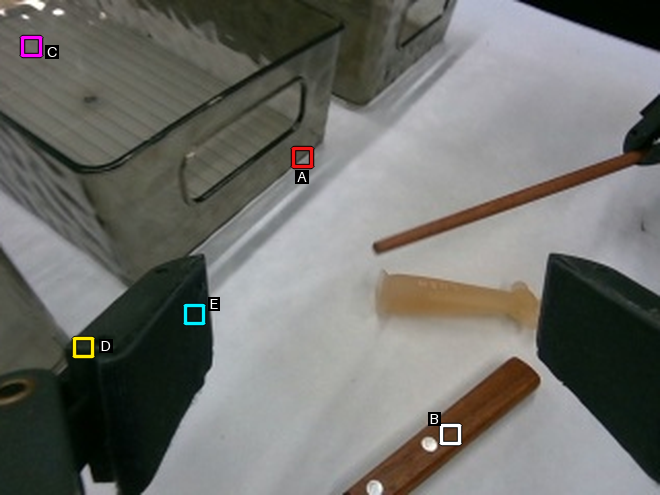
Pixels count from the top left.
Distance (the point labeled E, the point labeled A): 19.1 cm
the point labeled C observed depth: 30.4 cm
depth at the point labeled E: 9.0 cm
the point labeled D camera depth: 6.4 cm
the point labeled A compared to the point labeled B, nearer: The point labeled B
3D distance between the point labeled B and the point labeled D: 14.9 cm
